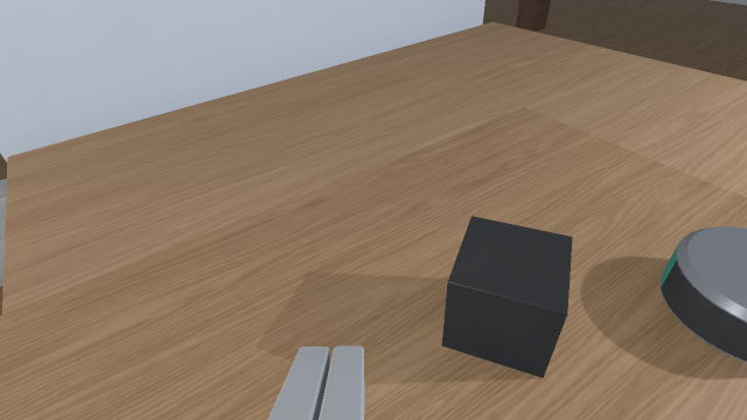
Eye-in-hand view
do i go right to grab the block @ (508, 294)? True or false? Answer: true
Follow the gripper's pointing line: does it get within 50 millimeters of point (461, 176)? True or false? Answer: false
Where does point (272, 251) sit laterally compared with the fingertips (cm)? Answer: left 6.1
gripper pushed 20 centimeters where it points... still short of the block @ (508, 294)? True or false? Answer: false
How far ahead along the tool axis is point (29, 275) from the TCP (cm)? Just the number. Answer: 19.4
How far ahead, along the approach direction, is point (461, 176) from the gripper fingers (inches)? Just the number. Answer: 10.3
